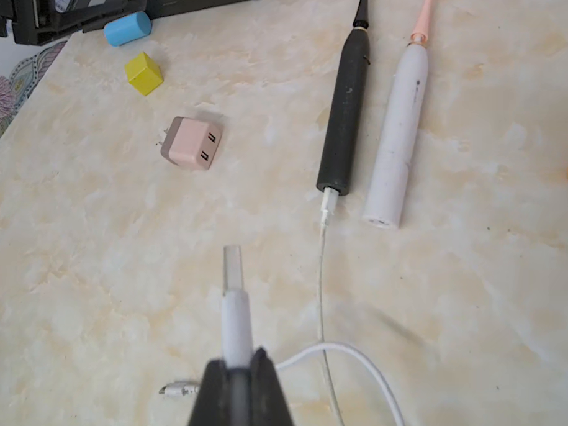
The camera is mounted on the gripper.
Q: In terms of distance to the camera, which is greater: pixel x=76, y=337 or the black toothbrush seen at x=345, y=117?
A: Pixel x=76, y=337
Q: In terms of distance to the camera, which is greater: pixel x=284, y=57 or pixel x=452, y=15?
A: Pixel x=284, y=57
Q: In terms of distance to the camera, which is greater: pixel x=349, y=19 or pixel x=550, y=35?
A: Pixel x=349, y=19
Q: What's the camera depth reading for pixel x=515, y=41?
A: 12.2 inches
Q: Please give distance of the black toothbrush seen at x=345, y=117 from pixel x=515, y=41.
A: 5.1 inches
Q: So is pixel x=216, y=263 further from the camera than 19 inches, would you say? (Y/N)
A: N
